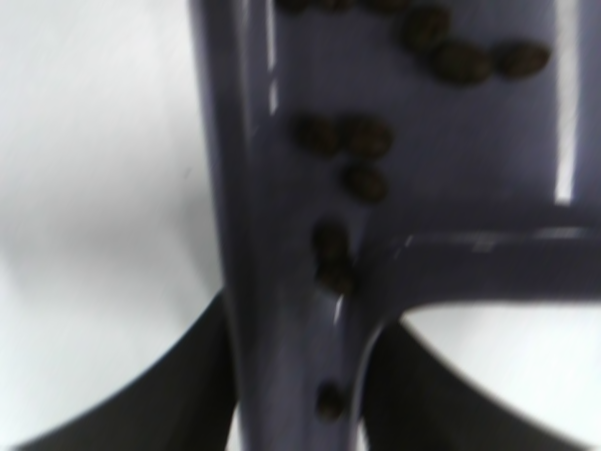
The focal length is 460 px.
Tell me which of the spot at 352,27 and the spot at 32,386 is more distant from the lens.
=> the spot at 32,386
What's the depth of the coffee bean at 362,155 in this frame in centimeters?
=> 9.8 cm
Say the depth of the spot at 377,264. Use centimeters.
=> 11.1 cm
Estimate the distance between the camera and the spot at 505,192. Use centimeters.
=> 10.6 cm
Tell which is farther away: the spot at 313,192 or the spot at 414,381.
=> the spot at 313,192
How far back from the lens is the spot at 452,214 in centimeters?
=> 10.8 cm
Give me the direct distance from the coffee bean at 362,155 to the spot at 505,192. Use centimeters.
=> 3.5 cm
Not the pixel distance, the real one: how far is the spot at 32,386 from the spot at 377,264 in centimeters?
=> 10.8 cm
